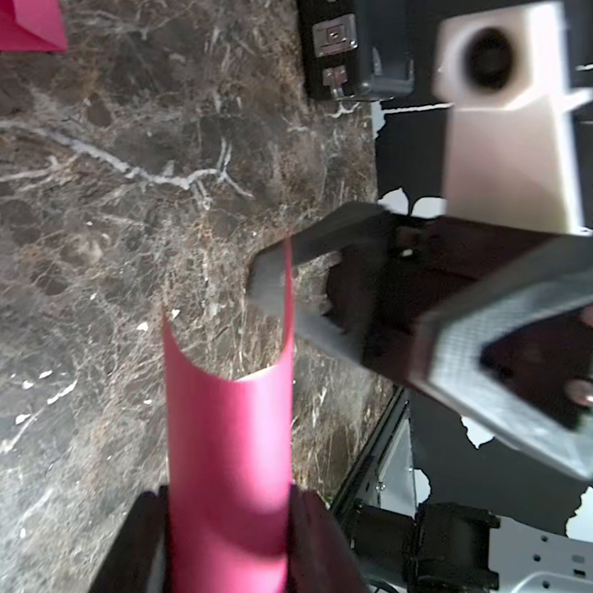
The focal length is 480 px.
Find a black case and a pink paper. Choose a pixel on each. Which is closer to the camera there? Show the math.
Black case: pixel (356, 51), depth: about 43.4 cm
Pink paper: pixel (252, 539), depth: about 7.6 cm
Comparison: 7.6 < 43.4
Answer: pink paper
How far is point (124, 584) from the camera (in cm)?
6.9
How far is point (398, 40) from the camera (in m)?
0.536
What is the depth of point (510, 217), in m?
0.154
